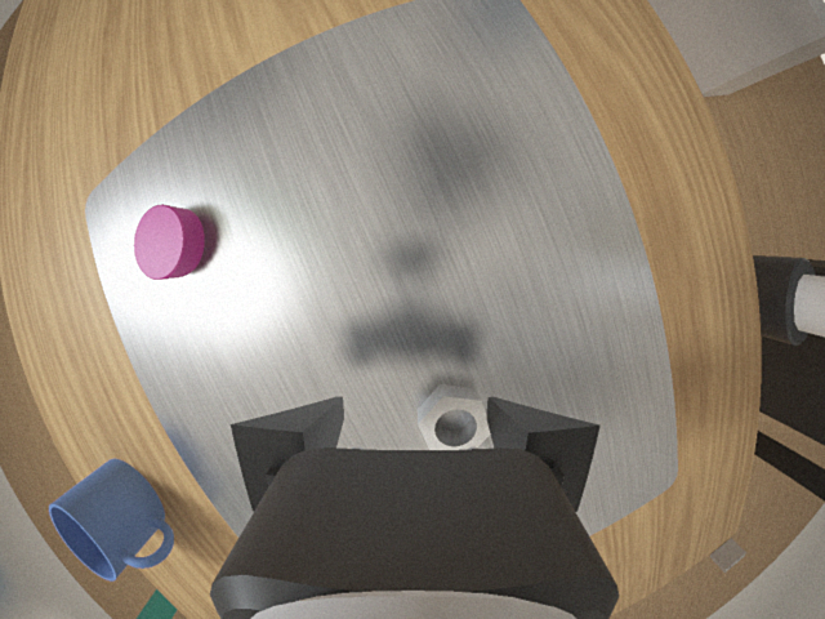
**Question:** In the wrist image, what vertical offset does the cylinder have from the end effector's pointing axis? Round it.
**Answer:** up 9 centimetres

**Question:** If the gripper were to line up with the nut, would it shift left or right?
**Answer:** right

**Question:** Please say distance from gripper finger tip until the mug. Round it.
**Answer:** 27 centimetres

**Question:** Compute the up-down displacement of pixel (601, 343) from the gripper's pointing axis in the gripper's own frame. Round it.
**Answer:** up 2 centimetres

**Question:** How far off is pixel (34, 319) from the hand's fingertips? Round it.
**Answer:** 40 centimetres

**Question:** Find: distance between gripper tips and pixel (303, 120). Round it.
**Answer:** 18 centimetres

